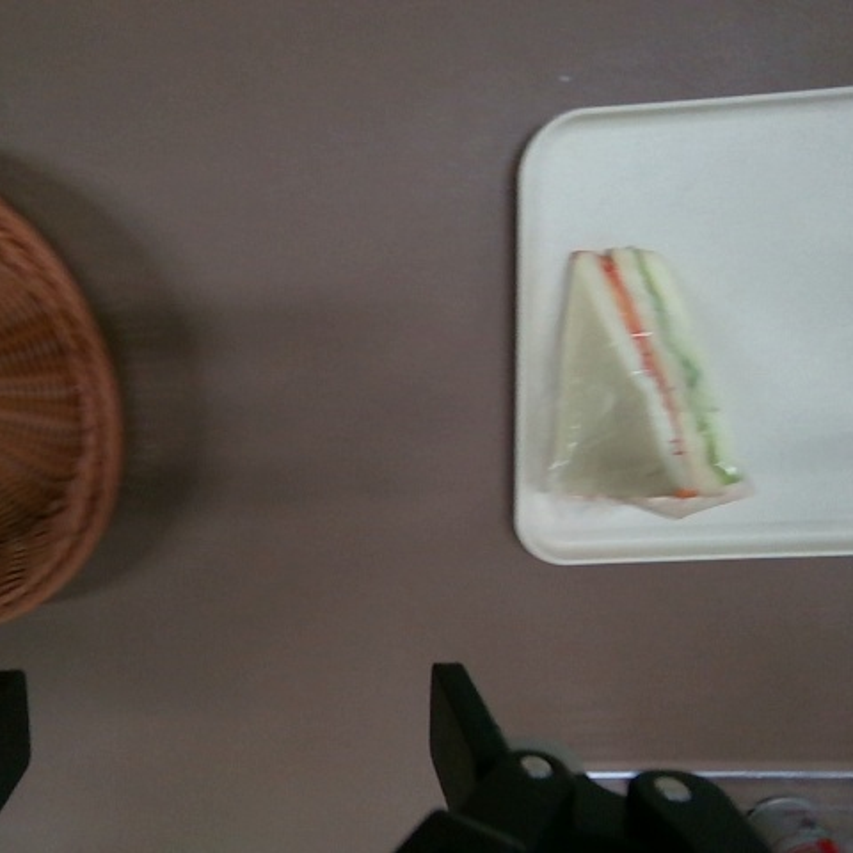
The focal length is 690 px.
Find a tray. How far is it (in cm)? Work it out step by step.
Pixel: (763, 194)
Opposite edges: (705, 100), (705, 557)
Apparent size = 557 - 100 = 457 px
True size ≈ 26.9 cm
Depth = focal length · true size / apparent size = 690 · 26.9 / 457 = 40.6 cm
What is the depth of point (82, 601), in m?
0.480
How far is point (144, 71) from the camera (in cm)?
37.6
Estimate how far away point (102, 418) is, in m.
0.375
